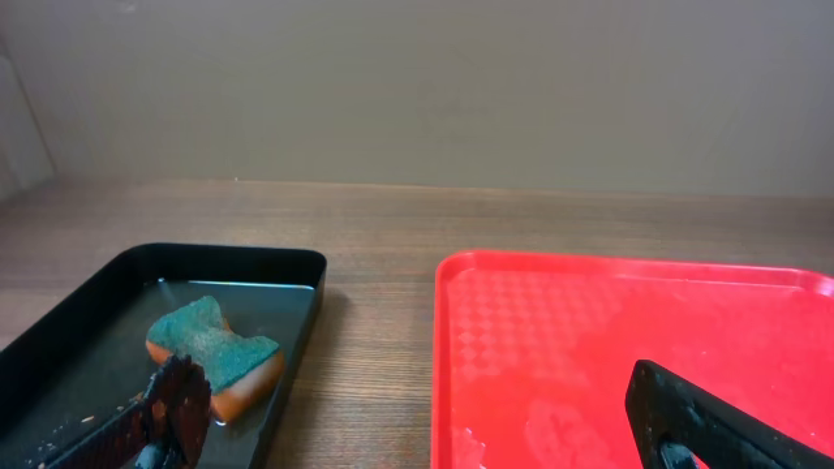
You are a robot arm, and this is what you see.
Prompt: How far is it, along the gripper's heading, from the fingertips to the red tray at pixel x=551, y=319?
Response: 22.8 cm more.

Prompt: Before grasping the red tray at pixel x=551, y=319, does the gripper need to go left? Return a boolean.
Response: false

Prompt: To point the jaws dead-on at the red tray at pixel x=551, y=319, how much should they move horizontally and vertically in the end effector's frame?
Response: Move the gripper 11.7 cm right and 15.5 cm down.

